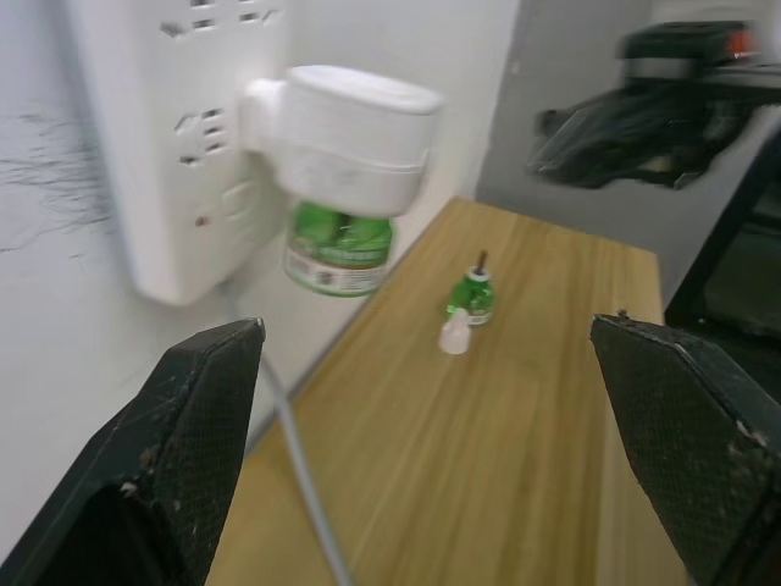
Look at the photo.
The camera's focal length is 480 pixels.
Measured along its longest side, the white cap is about 0.043 metres.
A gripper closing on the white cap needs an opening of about 0.027 metres.
